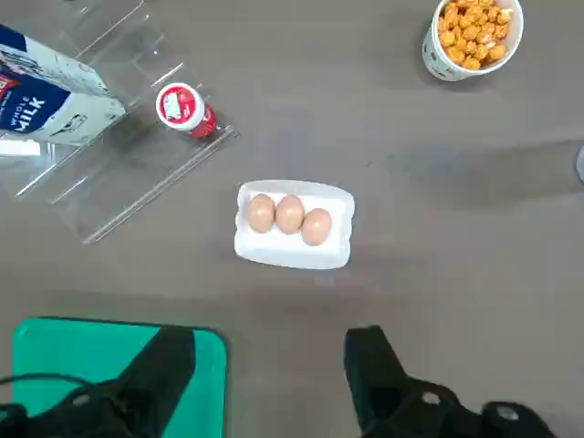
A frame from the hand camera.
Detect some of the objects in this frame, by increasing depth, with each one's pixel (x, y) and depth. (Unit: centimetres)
milk carton: [46, 95], 32.5 cm
small red white bottle: [179, 106], 42.8 cm
white paper cup: [435, 59], 48.6 cm
brown egg: [261, 208], 51.1 cm
brown egg: [289, 213], 51.2 cm
brown egg: [317, 225], 51.3 cm
white tray: [274, 247], 53.3 cm
clear plastic tray: [96, 187], 54.6 cm
green tray: [94, 351], 56.9 cm

